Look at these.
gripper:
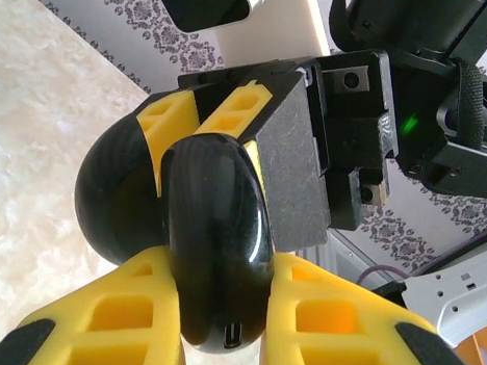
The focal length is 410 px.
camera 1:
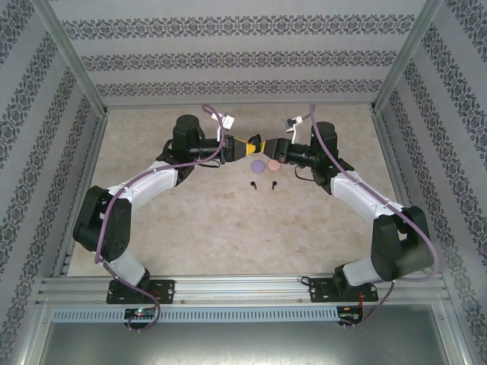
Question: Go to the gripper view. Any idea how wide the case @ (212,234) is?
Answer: 1.9 centimeters, roughly.

